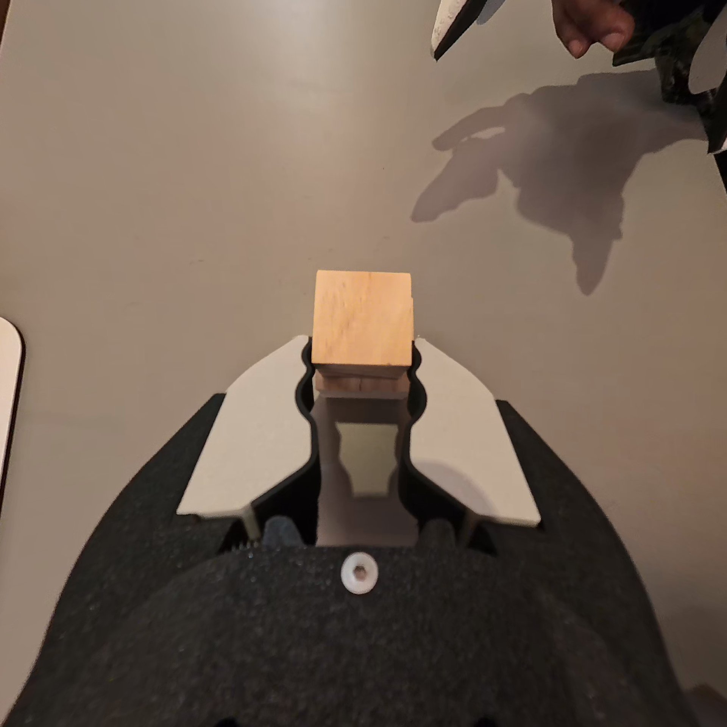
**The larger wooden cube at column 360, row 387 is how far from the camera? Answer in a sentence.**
The range from the camera to the larger wooden cube at column 360, row 387 is 15.5 cm.

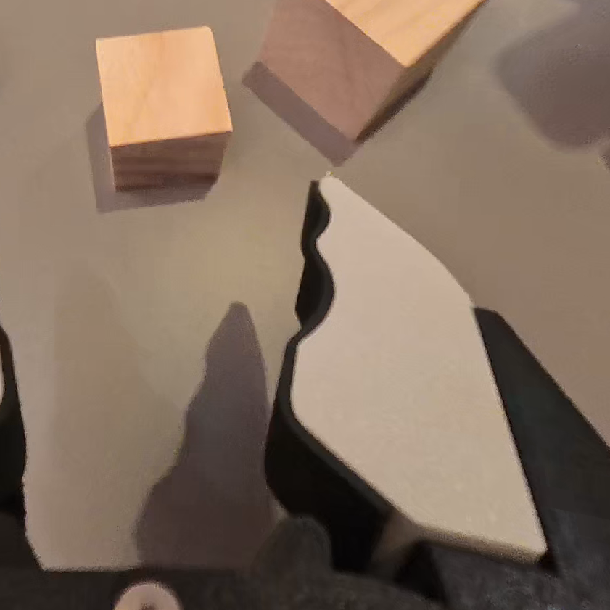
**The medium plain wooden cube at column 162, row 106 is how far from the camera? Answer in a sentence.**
The range from the camera to the medium plain wooden cube at column 162, row 106 is 17.0 cm.

